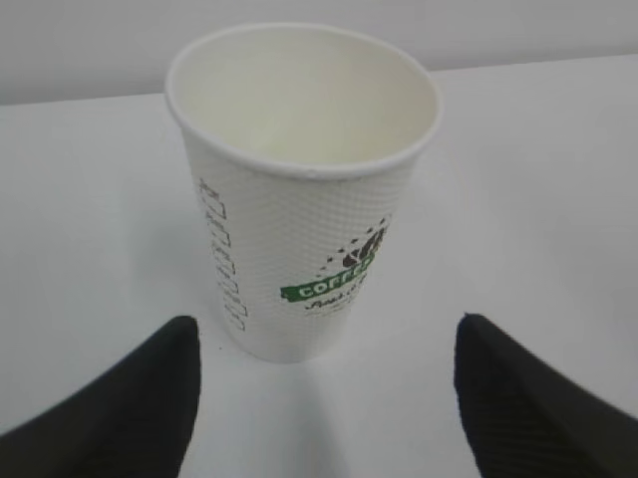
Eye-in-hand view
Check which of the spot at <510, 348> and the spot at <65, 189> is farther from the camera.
The spot at <65, 189>
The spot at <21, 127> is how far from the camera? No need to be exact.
311mm
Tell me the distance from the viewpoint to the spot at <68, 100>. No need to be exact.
364mm
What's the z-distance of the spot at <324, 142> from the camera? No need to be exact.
209mm
